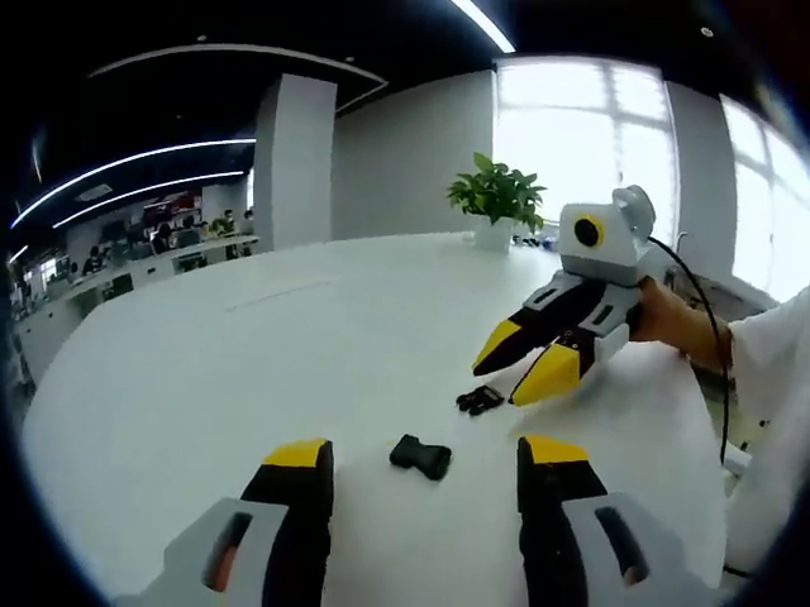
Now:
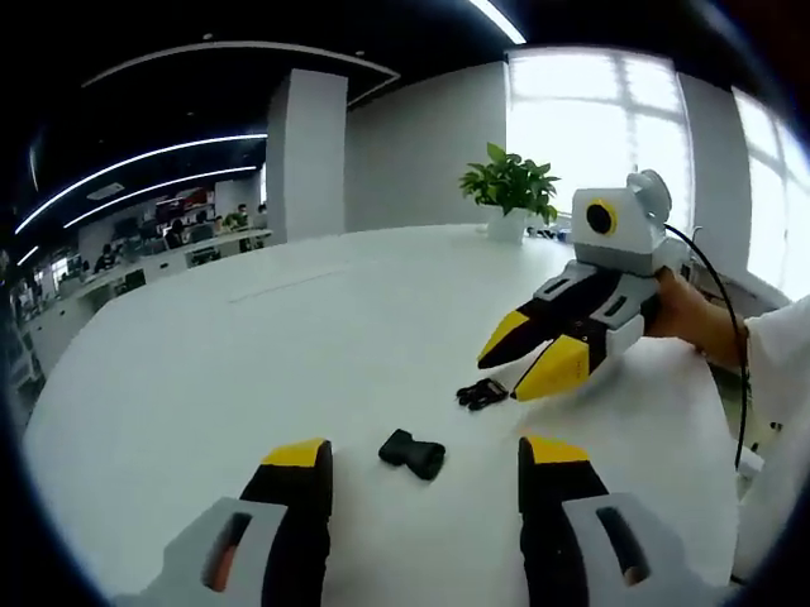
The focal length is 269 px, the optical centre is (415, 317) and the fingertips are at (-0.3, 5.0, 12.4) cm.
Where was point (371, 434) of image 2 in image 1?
[374, 438]
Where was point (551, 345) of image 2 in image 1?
[543, 354]
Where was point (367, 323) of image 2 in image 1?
[362, 332]
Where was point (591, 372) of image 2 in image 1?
[581, 377]
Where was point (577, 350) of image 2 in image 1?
[569, 358]
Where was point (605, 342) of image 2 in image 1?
[593, 348]
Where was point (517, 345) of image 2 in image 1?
[509, 353]
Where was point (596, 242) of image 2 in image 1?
[584, 254]
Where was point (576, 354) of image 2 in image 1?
[567, 361]
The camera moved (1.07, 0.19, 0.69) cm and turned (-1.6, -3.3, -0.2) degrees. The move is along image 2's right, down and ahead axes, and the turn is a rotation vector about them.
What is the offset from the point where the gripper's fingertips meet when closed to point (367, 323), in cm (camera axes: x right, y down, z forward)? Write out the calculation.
In image 1: (362, 332)
Lens distortion: small
Without the rotation = (362, 332) rotated by (1.6, 3.3, 0.2) degrees = (378, 324)
Parallax in x = 378 - 367 = 11 px
Pixels from centre = 378 - 415 = -37 px
Depth = (focal length * move right - pixels from centre * move ahead) / parallax = (269 * 1.07 - (-37) * 0.69) / 11 = (287.83 - (-25.53)) / 11 = 313.36 / 11 = 28.5 cm
Right of the camera = (x - centre x) * depth / focal length = (367 - 415) * 28.5 / 269 = -5.1 cm
Down from the camera = (y - centre y) * depth / focal length = (323 - 317) * 28.5 / 269 = 0.6 cm
From the fingertips = (right, down, depth) - fingertips = (-5.1, 0.6, 28.5) - (-0.3, 5.0, 12.4) = (-4.8, -4.4, 16.1) cm
Would closing now pinch that exact spot? no
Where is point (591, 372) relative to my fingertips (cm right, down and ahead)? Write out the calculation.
In image 1: (581, 377)
Lens distortion: noticeable, but triangulation still works here
Without the rotation = (581, 377) rotated by (1.6, 3.3, 0.2) degrees = (602, 372)
Parallax in x = 602 - 591 = 11 px
Pixels from centre = 602 - 415 = 187 px
Depth = (focal length * move right - pixels from centre * move ahead) / parallax = (269 * 1.07 - 187 * 0.69) / 11 = (287.83 - 129.03) / 11 = 158.8 / 11 = 14.4 cm
Right of the camera ≈ 11.3 cm
Down from the camera ≈ 3.6 cm
From the fingertips = (right, down, depth) - fingertips = (11.3, 3.6, 14.4) - (-0.3, 5.0, 12.4) = (11.6, -1.4, 2.0) cm
Would closing now pinch that exact spot? no
